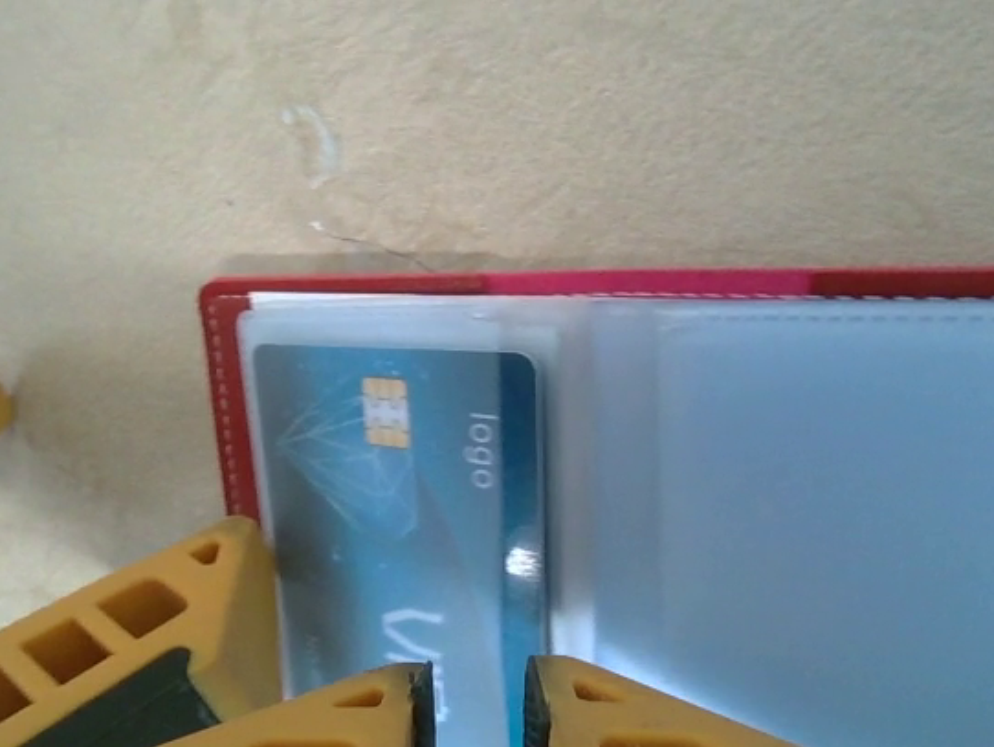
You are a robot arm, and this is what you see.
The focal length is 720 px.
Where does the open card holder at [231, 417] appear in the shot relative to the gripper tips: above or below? above
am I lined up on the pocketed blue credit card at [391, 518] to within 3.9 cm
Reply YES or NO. YES
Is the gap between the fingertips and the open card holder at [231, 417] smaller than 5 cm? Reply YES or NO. NO
